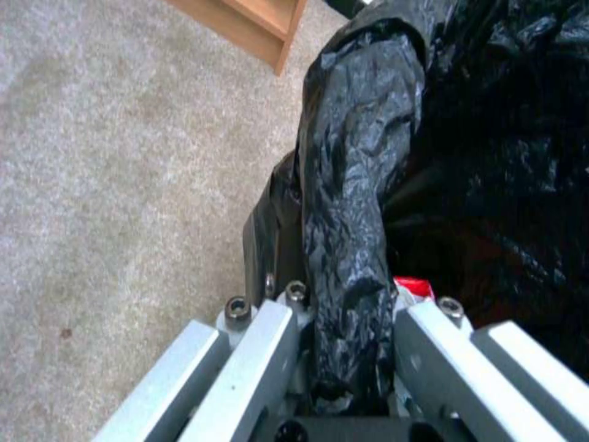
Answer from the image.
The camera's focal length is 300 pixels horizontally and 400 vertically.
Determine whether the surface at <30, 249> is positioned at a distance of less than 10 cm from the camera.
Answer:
No
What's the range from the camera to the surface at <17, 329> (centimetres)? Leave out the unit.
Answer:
27.6
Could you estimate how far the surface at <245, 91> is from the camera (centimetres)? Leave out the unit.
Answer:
53.0
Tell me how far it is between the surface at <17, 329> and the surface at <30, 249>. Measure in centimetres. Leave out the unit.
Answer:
6.2
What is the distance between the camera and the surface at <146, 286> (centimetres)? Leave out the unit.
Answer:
33.6
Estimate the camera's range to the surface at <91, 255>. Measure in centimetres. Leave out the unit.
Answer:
32.5
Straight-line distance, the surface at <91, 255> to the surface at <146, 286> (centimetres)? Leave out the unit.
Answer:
6.3
